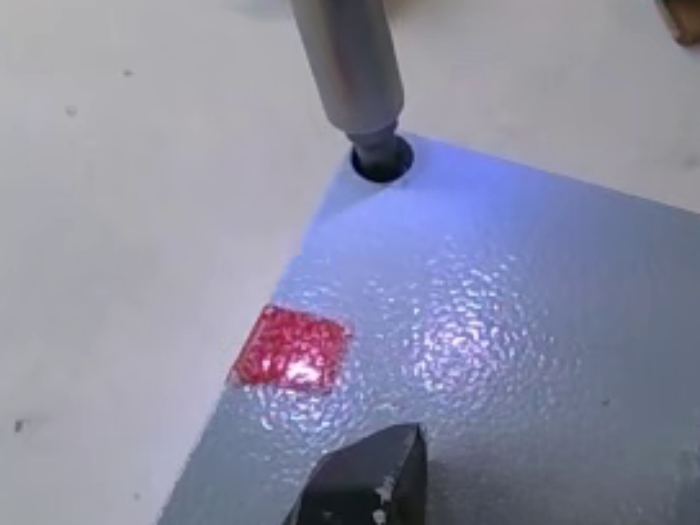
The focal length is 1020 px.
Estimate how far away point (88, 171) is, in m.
0.19
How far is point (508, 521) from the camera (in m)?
0.10
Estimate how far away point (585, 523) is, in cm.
10.1
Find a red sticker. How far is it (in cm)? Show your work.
Pixel: (297, 351)
Endpoints: (246, 342), (341, 366)
Apparent span = √((341 − 246)² + (366 − 342)²) = 98 px
True span ≈ 1.1 cm
Distance from the camera = focal length × true span / apparent span = 1020 × 1.1 / 98 = 11.4 cm
